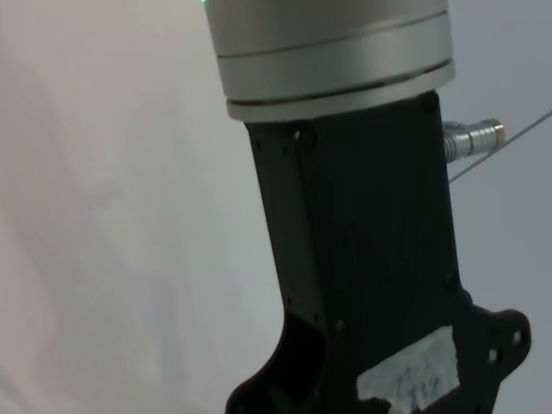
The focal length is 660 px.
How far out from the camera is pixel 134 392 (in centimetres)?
26.3

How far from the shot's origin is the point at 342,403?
0.144 m

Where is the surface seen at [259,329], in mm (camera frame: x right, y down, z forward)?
(-8, 57, 307)

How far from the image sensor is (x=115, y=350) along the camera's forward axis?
264 mm

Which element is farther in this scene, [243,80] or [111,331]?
[111,331]

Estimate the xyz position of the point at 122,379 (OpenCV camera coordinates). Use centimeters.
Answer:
(-6.0, 6.8, 26.2)

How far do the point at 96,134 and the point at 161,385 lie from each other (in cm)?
11.0

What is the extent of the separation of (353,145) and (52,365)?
0.555ft

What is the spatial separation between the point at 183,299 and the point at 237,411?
0.140 metres

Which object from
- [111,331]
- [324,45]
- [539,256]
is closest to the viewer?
[324,45]

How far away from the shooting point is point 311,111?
0.403 ft

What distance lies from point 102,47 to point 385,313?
20.8cm

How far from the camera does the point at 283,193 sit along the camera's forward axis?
5.41 inches

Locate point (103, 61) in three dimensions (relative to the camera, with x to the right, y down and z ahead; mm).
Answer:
(-77, -65, 299)

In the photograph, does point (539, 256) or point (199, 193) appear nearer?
point (199, 193)

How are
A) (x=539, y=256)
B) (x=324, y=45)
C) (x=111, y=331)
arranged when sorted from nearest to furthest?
(x=324, y=45), (x=111, y=331), (x=539, y=256)

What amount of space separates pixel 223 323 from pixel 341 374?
160mm

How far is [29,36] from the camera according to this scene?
0.279m

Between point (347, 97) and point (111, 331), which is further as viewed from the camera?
point (111, 331)

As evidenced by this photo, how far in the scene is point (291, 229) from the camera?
0.139 meters

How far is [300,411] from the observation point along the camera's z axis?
0.140 m

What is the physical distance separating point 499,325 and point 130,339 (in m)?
0.159

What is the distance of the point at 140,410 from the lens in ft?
0.859
